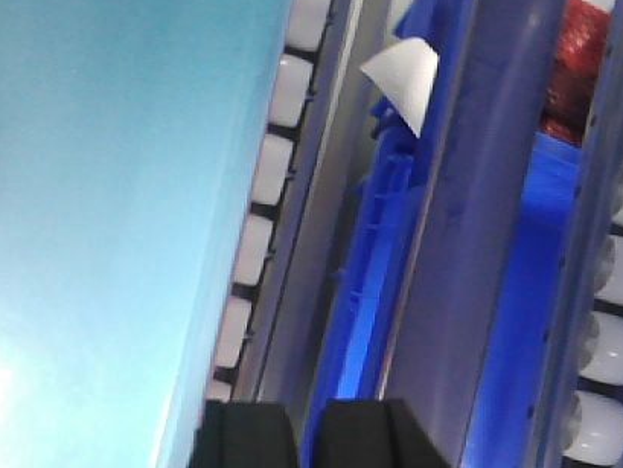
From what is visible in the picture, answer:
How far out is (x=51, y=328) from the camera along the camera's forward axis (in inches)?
10.06

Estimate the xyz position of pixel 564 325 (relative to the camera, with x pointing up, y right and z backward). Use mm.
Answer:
(-41, 114, -342)

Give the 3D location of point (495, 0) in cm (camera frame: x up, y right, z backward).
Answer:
(9.4, 7.4, -30.6)

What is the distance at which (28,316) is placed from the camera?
0.255m

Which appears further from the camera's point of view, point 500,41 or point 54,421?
point 500,41

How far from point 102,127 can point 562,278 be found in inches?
8.49

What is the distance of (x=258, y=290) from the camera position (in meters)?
0.313

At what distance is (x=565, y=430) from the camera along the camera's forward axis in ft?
1.072

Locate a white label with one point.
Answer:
[398,75]

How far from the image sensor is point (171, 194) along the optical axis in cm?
27.1

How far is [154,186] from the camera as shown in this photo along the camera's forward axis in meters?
0.266

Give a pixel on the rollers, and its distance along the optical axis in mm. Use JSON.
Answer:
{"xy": [619, 288], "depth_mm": 331}

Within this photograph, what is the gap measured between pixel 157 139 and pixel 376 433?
7.29 inches

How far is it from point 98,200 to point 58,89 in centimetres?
4.1

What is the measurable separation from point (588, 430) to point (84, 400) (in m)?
0.207

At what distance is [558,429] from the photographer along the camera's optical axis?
327 mm

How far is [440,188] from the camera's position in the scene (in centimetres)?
29.2

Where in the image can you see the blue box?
[357, 296]

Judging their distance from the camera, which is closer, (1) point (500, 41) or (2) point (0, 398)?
(2) point (0, 398)
